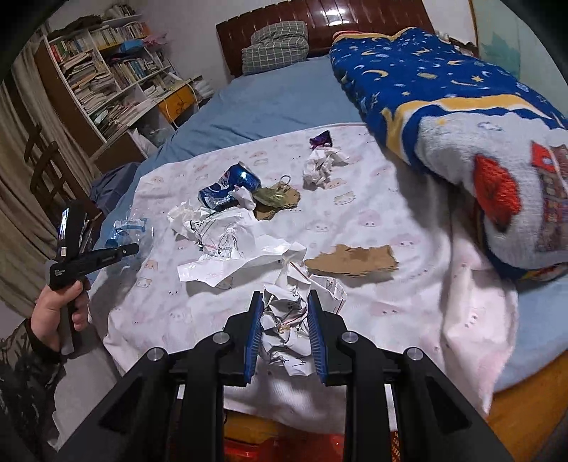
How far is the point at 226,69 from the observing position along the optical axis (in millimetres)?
1540

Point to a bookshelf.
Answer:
[96, 82]

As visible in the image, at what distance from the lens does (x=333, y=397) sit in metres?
0.140

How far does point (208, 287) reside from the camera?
0.232 metres

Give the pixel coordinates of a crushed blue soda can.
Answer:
(227, 187)

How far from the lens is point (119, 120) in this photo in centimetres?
87.5

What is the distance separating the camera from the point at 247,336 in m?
0.081

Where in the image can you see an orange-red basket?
(284, 444)

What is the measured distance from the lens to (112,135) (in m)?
0.915

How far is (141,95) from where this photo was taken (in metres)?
1.186

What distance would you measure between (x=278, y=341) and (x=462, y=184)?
0.789ft

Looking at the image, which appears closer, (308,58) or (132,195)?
(132,195)

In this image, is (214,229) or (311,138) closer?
(214,229)

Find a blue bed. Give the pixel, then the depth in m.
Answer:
[277,103], 0.610 m

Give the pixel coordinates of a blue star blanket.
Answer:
[444, 92]

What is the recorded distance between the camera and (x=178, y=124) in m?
1.366

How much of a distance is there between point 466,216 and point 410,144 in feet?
0.390

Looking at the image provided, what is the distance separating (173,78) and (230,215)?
2031 mm

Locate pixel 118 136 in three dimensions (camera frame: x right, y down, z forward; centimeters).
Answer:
(-101.0, -65.3, 92.2)

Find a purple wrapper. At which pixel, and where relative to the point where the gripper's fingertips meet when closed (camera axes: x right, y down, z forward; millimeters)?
(321, 139), offset (68, -229, 239)

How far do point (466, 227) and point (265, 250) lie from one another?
226 mm

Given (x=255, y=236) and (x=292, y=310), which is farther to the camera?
(x=255, y=236)

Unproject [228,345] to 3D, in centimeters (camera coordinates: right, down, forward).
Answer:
(-2.1, 3.8, 7.4)
